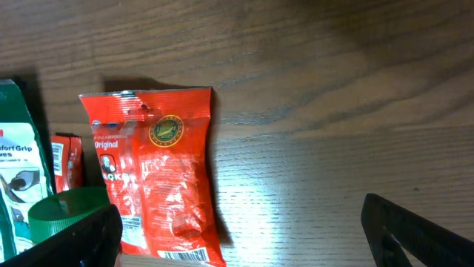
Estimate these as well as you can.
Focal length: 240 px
Q1. Is 9 centimeters of forward travel too little to carry the fingertips to the point where they line up with the red snack bag at pixel column 67, row 145?
A1. Yes

Q2. Is the mint-green packet at pixel column 25, row 178 to the right of the robot's fingers?
A2. No

Q3. Does the gripper have to shift right to be in line with the red snack bag at pixel column 67, row 145, which stays put?
A3. No

Q4. If the gripper travels 31 centimeters the way it's pointing, do its fingertips pass the point level with the mint-green packet at pixel column 25, row 178?
A4. Yes

